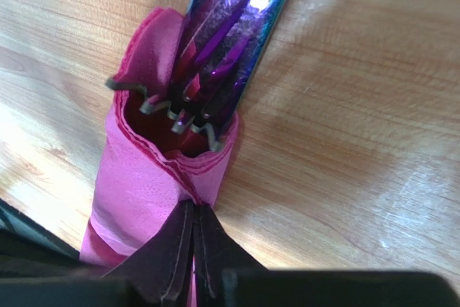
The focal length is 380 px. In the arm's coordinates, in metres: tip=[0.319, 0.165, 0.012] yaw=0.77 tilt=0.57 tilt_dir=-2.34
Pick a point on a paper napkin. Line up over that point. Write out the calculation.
Paper napkin: at (152, 186)
Going straight down, the gripper lands at: (198, 202)
Error right in the picture ≈ -0.013 m
Error up in the picture ≈ 0.015 m
Picture right, in the arm's axes = (cos(yaw), sin(yaw)) = (cos(0.77), sin(0.77)) = (0.718, 0.696)
Picture up, in the arm's axes = (-sin(yaw), cos(yaw)) = (-0.696, 0.718)
Move = error right × picture right + error up × picture up = -0.013 × (0.718, 0.696) + 0.015 × (-0.696, 0.718) = (-0.020, 0.002) m
New position = tip + move = (0.319, 0.165) + (-0.020, 0.002) = (0.299, 0.167) m
Distance to move = √((-0.020)² + 0.002²) = 0.02010 m
Already lined up (within 0.02 m)? 0.02010 ≥ 0.02, so no
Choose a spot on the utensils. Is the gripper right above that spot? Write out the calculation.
Utensils: at (239, 6)
Going straight down, the gripper lands at: (198, 202)
Error right in the picture ≈ 0.013 m
Error up in the picture ≈ 0.089 m
Picture right, in the arm's axes = (cos(yaw), sin(yaw)) = (cos(0.77), sin(0.77)) = (0.718, 0.696)
Picture up, in the arm's axes = (-sin(yaw), cos(yaw)) = (-0.696, 0.718)
Move = error right × picture right + error up × picture up = 0.013 × (0.718, 0.696) + 0.089 × (-0.696, 0.718) = (-0.053, 0.073) m
New position = tip + move = (0.319, 0.165) + (-0.053, 0.073) = (0.266, 0.238) m
Distance to move = √((-0.053)² + 0.073²) = 0.090 m
Lined up (within 0.02 m)? 0.090 ≥ 0.02, so no
